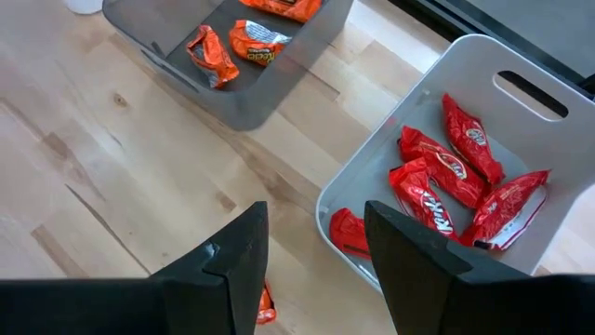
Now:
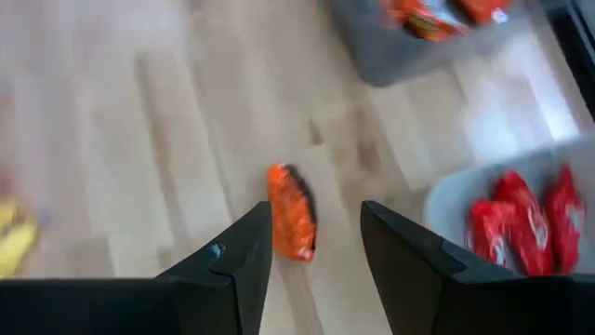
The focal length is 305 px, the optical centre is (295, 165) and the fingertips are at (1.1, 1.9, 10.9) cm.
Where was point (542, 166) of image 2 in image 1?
[426, 108]
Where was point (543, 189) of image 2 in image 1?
[439, 125]
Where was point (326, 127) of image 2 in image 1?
[230, 189]
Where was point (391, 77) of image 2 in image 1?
[265, 112]
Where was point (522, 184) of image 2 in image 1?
[419, 134]
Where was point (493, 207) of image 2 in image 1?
[406, 169]
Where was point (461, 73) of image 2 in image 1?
[319, 70]
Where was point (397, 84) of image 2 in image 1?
[272, 114]
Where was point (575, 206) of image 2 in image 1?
[470, 126]
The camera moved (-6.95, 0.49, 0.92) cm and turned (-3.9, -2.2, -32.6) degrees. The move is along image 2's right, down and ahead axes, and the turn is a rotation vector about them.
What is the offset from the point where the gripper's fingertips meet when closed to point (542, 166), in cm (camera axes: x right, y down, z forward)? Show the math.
Match in image 1: (426, 108)
Lens distortion: small
Without the rotation = (426, 108) rotated by (3.9, 2.2, 32.6) degrees = (457, 172)
Disparity in x = 457 - 542 = -85 px
Pixels from centre = 457 - 295 = 162 px
Depth = (focal length · move right - pixels from centre · move ahead) / disparity = (305 · (-6.95) - 162 · 0.92) / (-85) = (-2119.75 - 149.04) / (-85) = -2268.79 / (-85) = 26.7 cm
Right of the camera ≈ 22.0 cm
Down from the camera ≈ 0.1 cm
From the fingertips = (right, down, depth) - fingertips = (22.0, 0.1, 26.7) - (1.1, 1.9, 10.9) = (20.9, -1.8, 15.8) cm
Is that point where the fingertips would close? no
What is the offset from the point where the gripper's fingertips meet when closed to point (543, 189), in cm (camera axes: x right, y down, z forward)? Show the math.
Match in image 1: (439, 125)
Lens distortion: small
Without the rotation = (439, 125) rotated by (3.9, 2.2, 32.6) degrees = (458, 193)
Disparity in x = 458 - 543 = -85 px
Pixels from centre = 458 - 295 = 163 px
Depth = (focal length · move right - pixels from centre · move ahead) / disparity = (305 · (-6.95) - 163 · 0.92) / (-85) = (-2119.75 - 149.96) / (-85) = -2269.71 / (-85) = 26.7 cm
Right of the camera ≈ 22.0 cm
Down from the camera ≈ 2.1 cm
From the fingertips = (right, down, depth) - fingertips = (22.0, 2.1, 26.7) - (1.1, 1.9, 10.9) = (20.9, 0.2, 15.8) cm
Is that point where the fingertips would close? no
